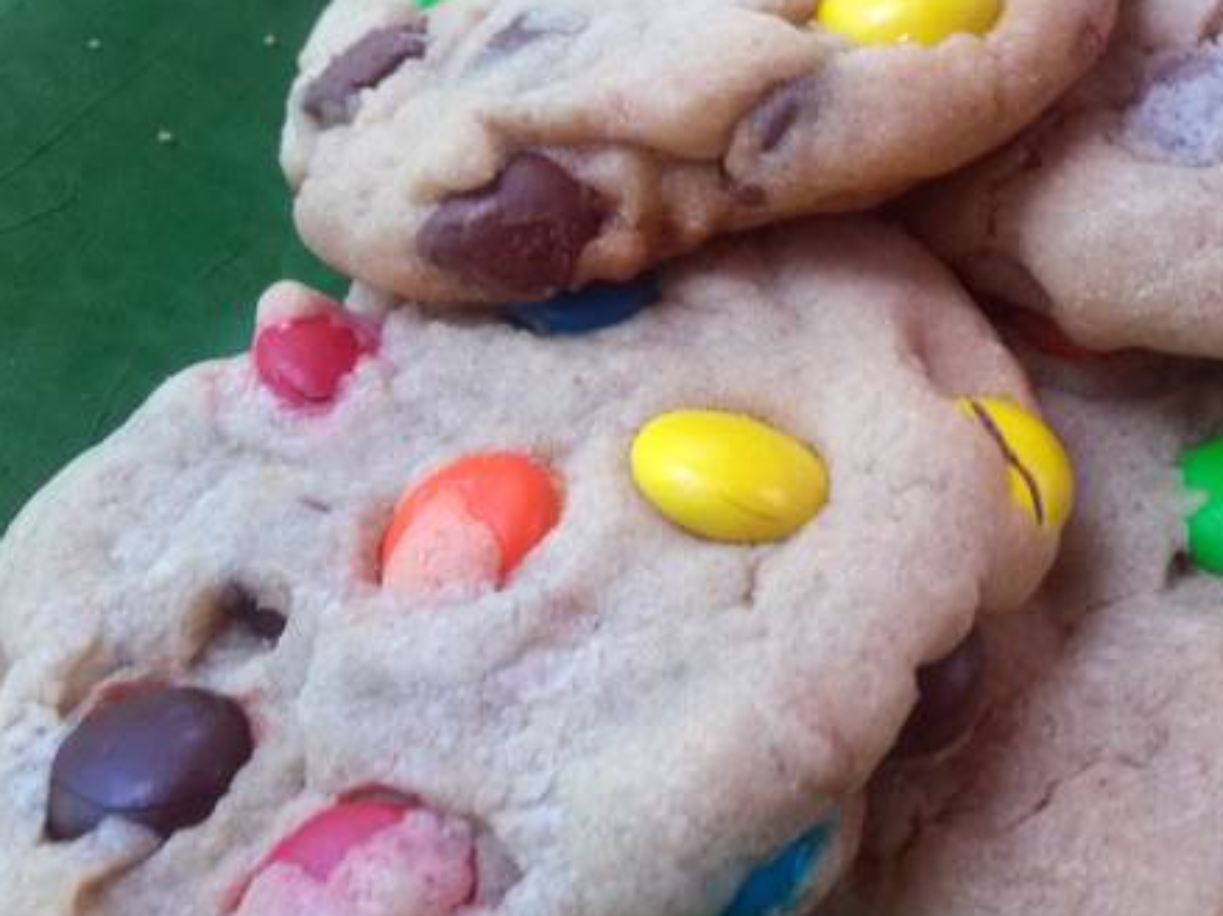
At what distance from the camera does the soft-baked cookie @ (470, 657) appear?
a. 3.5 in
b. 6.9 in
b
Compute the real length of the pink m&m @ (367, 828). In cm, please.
1.2 cm
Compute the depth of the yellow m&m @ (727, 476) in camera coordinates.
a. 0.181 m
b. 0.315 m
a
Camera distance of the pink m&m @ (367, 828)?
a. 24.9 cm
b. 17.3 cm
b
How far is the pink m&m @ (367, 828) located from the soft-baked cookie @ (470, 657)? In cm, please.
1.2 cm
